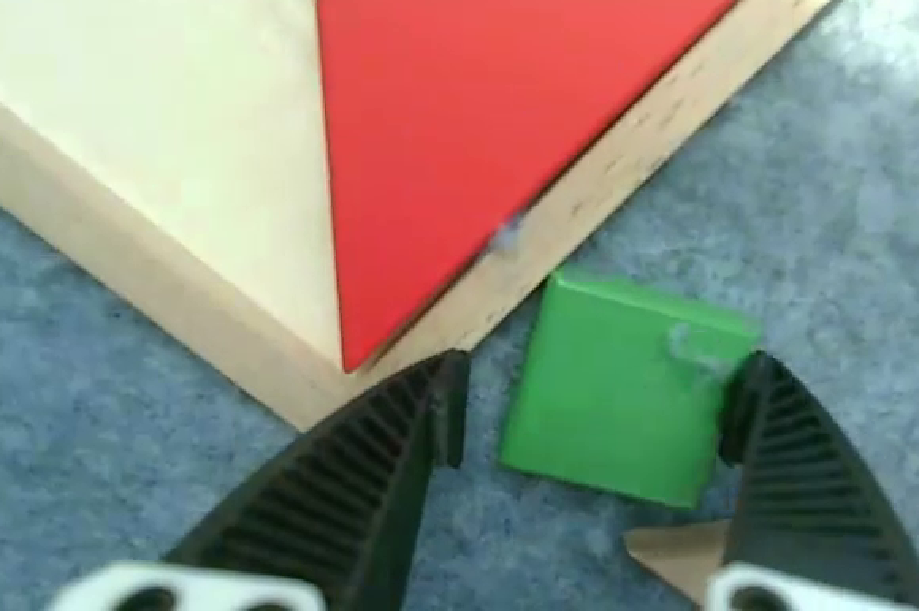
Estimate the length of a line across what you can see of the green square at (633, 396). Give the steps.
Physical size ≈ 3.5 cm
Endpoints: (610, 491), (659, 292)
Size in the image = √((659 - 610)² + (491 - 292)²) = 205 px
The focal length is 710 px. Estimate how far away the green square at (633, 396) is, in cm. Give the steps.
Depth = focal length · physical size / size in the image = 710 · 3.5 / 205 = 12.1 cm
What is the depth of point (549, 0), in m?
0.10
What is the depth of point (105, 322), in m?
0.12
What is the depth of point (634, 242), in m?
0.12
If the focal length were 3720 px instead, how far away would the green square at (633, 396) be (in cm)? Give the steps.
Depth = focal length · physical size / size in the image = 3720 · 3.5 / 205 = 63.5 cm
